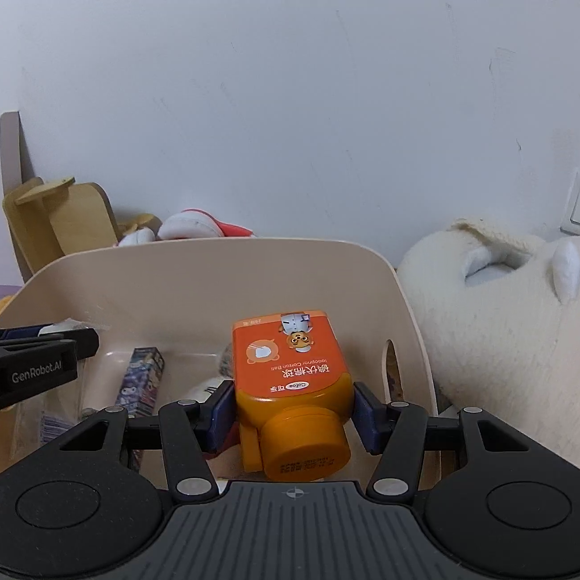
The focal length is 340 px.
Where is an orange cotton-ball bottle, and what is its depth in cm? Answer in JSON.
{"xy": [292, 377], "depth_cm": 12.4}
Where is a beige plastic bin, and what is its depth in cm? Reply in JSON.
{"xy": [173, 296], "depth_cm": 27.4}
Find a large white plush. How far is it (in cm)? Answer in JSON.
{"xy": [547, 345], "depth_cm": 15.5}
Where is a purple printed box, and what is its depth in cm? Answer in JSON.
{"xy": [143, 375], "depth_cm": 26.3}
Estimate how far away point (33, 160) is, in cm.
37.7
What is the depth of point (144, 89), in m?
0.306
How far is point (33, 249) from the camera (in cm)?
40.0
